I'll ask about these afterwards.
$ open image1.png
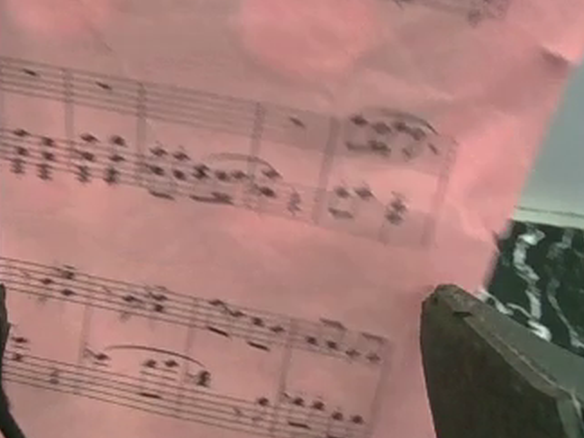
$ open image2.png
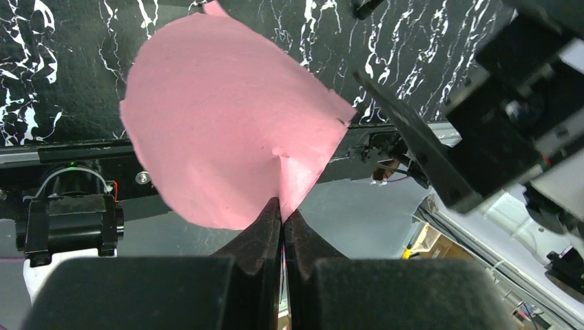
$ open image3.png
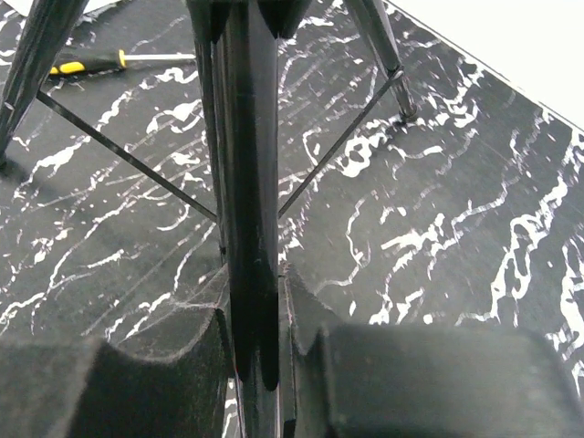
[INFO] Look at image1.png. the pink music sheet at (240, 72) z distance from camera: 135 millimetres
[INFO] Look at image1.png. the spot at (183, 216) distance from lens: 155 millimetres
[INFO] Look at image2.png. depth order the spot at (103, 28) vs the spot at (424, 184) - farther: the spot at (424, 184)
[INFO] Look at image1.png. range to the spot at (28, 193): 157 millimetres
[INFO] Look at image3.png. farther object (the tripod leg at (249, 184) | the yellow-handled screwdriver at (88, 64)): the yellow-handled screwdriver
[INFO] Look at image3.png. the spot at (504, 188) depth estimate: 362 millimetres
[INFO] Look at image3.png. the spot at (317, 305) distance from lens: 99 millimetres
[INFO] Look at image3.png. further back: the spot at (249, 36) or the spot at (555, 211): the spot at (555, 211)
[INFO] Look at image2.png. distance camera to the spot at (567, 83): 183 millimetres
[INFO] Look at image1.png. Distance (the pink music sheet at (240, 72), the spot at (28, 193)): 54 millimetres
